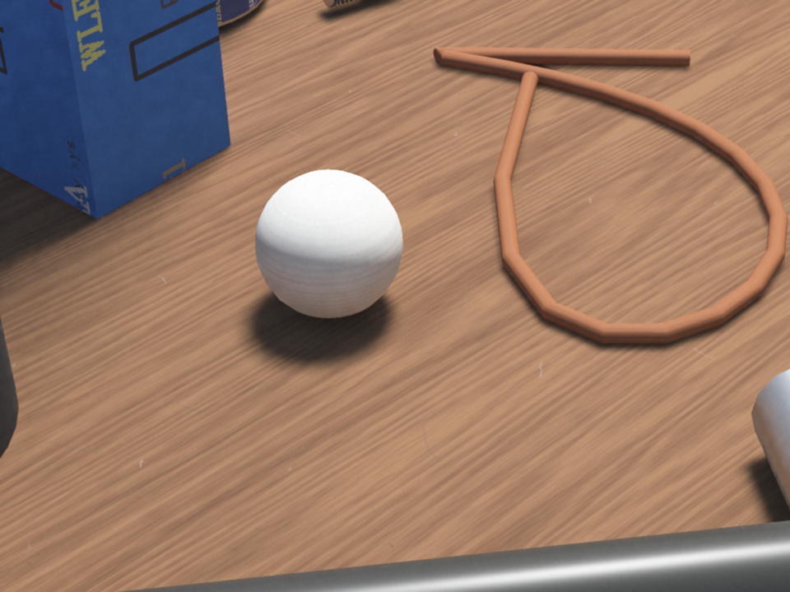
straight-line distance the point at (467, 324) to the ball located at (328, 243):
2 inches
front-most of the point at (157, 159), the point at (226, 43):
the point at (157, 159)
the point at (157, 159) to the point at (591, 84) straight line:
6 inches
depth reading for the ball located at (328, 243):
17 inches
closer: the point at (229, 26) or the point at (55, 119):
the point at (55, 119)
